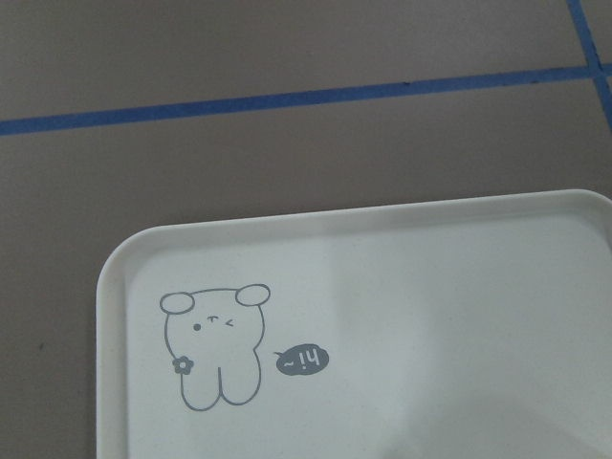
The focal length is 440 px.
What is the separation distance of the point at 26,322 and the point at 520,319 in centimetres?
27.5

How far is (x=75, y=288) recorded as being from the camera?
245mm

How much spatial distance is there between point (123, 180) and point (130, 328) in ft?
0.285

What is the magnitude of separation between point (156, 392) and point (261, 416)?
2.22 inches

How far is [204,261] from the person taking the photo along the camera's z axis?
0.252 meters

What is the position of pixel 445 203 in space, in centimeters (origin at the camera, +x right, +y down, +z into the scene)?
(8.2, -1.7, 26.4)

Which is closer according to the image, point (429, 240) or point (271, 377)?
point (271, 377)

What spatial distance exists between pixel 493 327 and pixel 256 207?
0.153 meters

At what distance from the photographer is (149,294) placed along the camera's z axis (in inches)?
9.64

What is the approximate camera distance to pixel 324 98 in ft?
0.936

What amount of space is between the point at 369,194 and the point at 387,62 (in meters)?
0.094

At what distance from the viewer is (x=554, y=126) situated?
29.1cm

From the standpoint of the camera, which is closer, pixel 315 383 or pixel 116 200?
pixel 315 383

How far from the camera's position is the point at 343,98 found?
28.6 cm

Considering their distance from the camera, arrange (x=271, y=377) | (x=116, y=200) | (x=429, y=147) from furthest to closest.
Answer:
(x=429, y=147) → (x=116, y=200) → (x=271, y=377)

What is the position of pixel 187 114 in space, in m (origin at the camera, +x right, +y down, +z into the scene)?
(-0.074, -0.073, 0.276)

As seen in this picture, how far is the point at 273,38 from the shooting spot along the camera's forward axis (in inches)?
11.55

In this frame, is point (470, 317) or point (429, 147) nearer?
point (470, 317)

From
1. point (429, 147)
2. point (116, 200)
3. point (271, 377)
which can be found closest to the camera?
point (271, 377)

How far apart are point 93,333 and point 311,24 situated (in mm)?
235

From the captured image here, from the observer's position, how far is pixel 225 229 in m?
0.252

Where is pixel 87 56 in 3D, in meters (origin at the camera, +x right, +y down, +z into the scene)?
(-0.139, -0.111, 0.281)

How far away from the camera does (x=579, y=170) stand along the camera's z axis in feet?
0.932
